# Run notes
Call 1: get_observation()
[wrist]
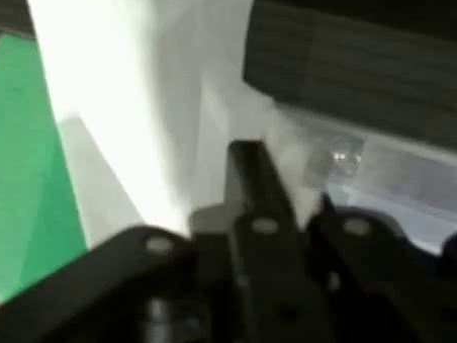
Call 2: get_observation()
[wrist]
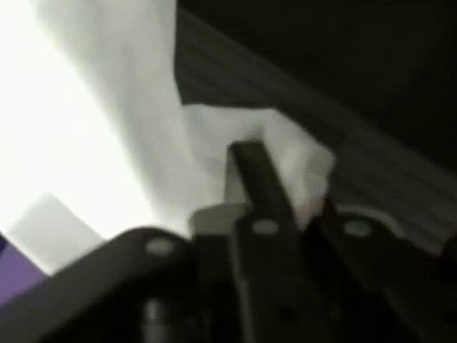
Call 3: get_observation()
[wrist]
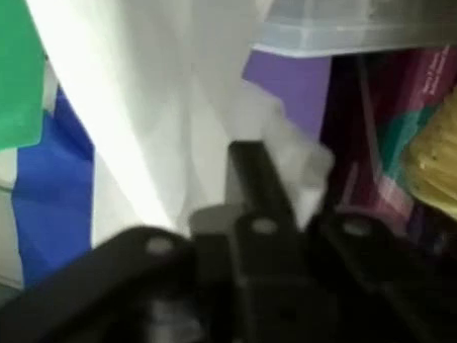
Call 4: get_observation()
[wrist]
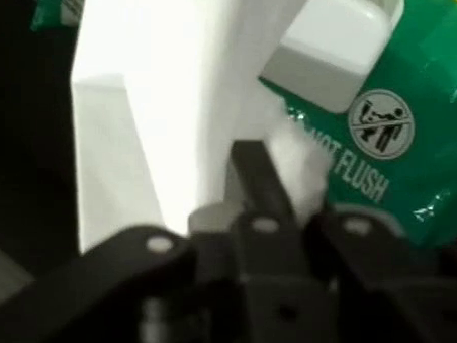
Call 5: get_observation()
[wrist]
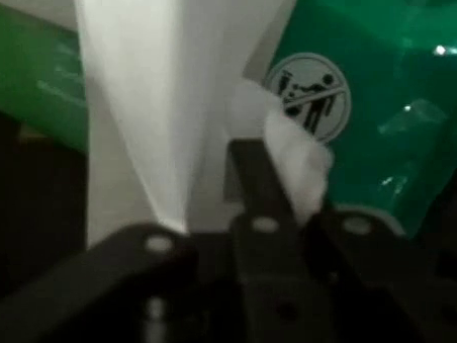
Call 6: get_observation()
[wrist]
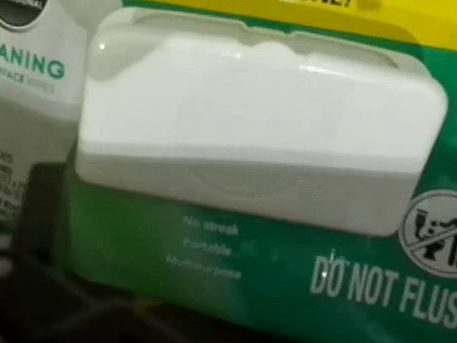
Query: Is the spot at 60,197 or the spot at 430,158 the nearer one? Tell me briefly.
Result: Going with the spot at 60,197.
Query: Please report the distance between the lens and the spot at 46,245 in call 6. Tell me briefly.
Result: It's 4.8 inches away.
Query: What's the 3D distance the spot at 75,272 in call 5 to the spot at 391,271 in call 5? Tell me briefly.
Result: 1.9 inches
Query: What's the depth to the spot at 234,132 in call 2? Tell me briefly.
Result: Approximately 6.7 inches.
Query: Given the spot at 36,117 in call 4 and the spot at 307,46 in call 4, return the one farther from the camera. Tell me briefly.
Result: The spot at 36,117 in call 4 is deeper.
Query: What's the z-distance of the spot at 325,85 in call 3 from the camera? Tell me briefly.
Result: Close to 9.6 inches.
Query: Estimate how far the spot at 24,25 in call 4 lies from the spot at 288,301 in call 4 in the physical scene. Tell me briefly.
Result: Approximately 23.4 inches.
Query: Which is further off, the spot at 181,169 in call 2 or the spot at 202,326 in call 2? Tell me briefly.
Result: It's the spot at 181,169 in call 2.
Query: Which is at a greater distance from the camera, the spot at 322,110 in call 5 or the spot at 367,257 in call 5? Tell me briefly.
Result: It would be the spot at 322,110 in call 5.
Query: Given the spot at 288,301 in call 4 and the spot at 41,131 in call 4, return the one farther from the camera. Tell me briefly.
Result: Probably the spot at 41,131 in call 4.
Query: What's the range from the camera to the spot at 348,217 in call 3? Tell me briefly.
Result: It's about 5.3 inches away.
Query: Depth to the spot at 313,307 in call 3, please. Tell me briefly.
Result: The spot at 313,307 in call 3 sits about 4.0 inches away.
